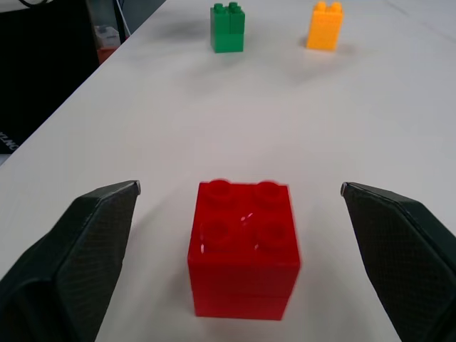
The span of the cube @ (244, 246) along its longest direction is 48 millimeters.
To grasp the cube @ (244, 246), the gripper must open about 31 millimeters.
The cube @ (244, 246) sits 81 millimeters from the camera.
